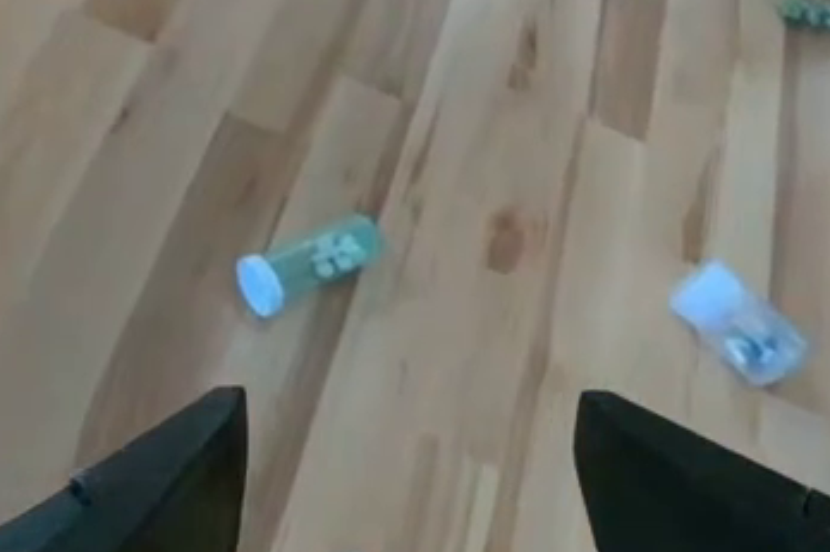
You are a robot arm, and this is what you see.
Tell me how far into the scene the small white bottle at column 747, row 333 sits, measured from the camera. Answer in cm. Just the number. 39.3
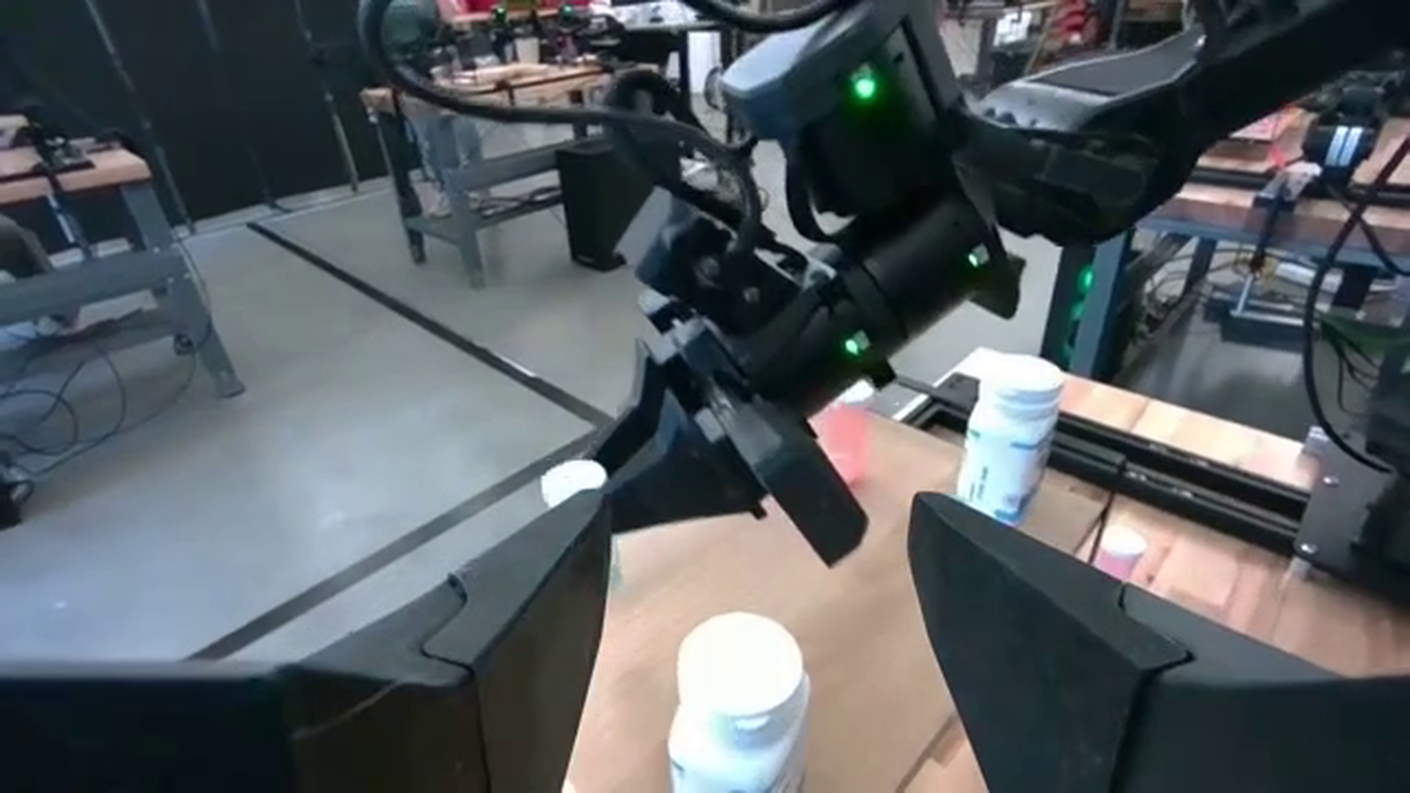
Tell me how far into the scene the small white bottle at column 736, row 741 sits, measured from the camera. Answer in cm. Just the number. 20.9
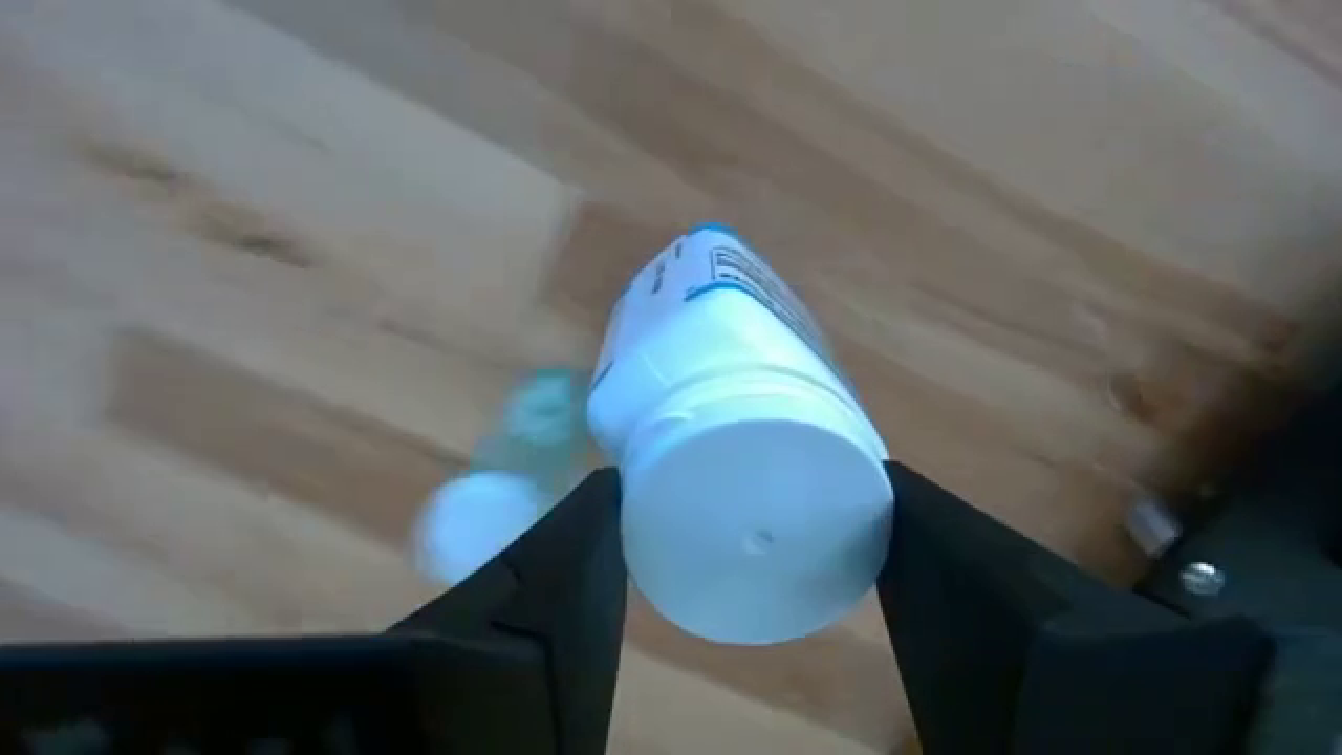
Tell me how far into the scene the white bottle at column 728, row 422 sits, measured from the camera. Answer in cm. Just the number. 8.6
